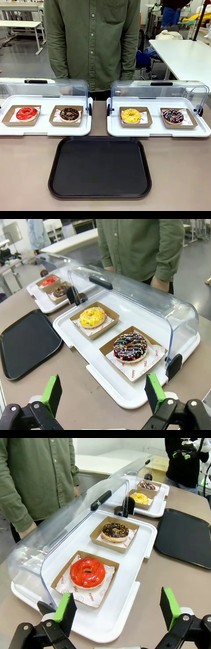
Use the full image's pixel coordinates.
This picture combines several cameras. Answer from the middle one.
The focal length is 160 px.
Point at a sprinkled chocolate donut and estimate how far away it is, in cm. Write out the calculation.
Location: (129, 347)
Edge pixels: (113, 347), (147, 347)
Apparent size = 147 − 113 = 34 px
Physical size ≈ 9.0 cm
Distance = focal length × physical size ÷ apparent size = 160 × 9.0 ÷ 34 = 42.4 cm
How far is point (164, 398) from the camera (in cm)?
9.8
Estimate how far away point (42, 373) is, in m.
0.456
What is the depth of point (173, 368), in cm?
34.1
